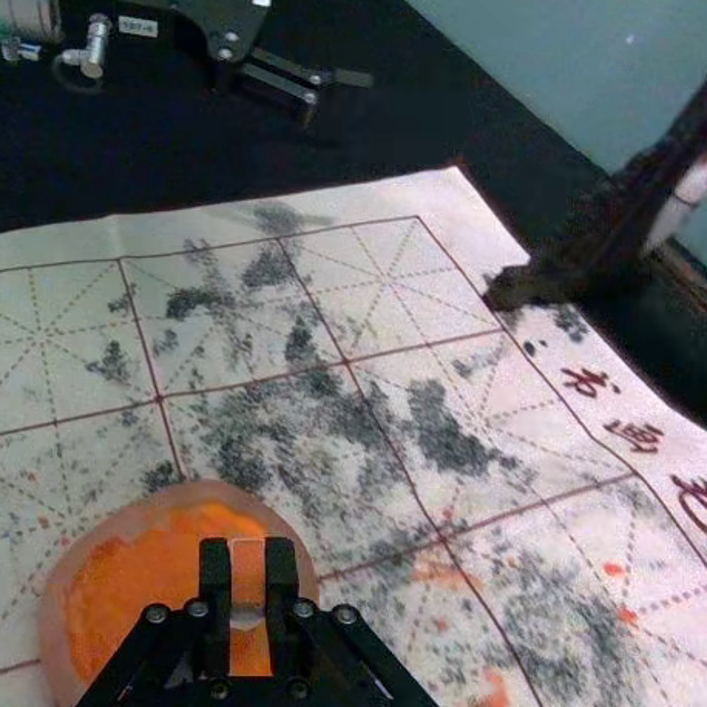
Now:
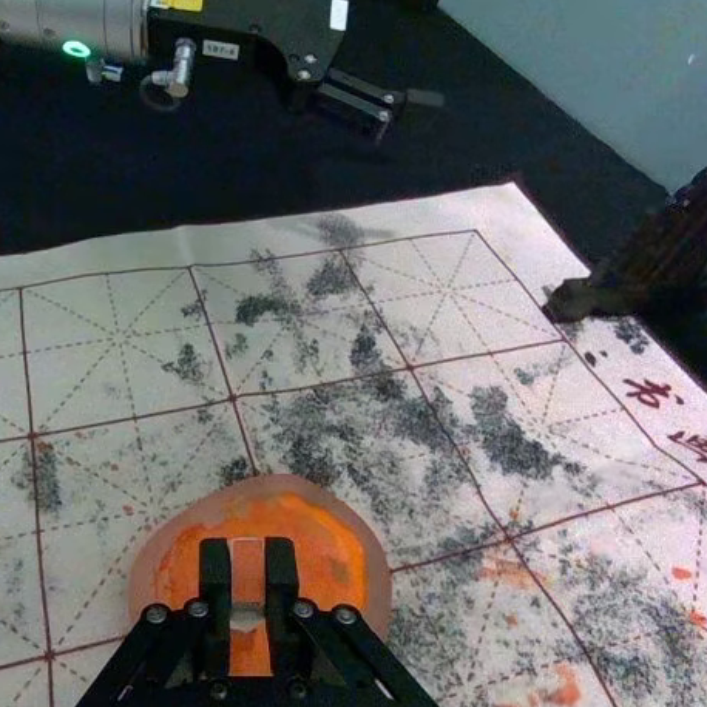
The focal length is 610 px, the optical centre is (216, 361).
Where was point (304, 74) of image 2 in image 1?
[226, 53]
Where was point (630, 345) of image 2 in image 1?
[569, 333]
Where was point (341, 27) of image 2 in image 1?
[265, 2]
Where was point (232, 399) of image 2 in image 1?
[159, 399]
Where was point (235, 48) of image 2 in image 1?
[153, 25]
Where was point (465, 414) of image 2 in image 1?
[401, 409]
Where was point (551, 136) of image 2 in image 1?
[496, 118]
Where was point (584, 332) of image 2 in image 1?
[523, 321]
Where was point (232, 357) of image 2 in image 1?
[160, 355]
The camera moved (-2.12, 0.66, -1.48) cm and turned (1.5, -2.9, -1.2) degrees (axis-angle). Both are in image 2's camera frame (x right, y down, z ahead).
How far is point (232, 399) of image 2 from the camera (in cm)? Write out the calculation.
Same point in image 1: (159, 399)
Lens distortion: small
With the camera's turn undone = (159, 399) rotated by (-1.5, 2.9, 1.2) degrees = (189, 414)
Disparity in x = 189 − 232 = -43 px
Pixels from centre = 189 − 216 = -27 px
Depth = (focal length × move right − pixels from centre × move ahead) / disparity = (610 × (-2.12) − (-27) × (-1.48)) / (-43) = (-1293.2 − 39.96) / (-43) = -1333.16 / (-43) = 31.0 cm
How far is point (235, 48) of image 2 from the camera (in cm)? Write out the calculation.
Same point in image 1: (153, 25)
Lens distortion: small
With the camera's turn undone = (153, 25) rotated by (-1.5, 2.9, 1.2) degrees = (191, 46)
Disparity in x = 191 − 235 = -44 px
Pixels from centre = 191 − 216 = -25 px
Depth = (focal length × move right − pixels from centre × move ahead) / disparity = (610 × (-2.12) − (-25) × (-1.48)) / (-44) = (-1293.2 − 37) / (-44) = -1330.2 / (-44) = 30.2 cm
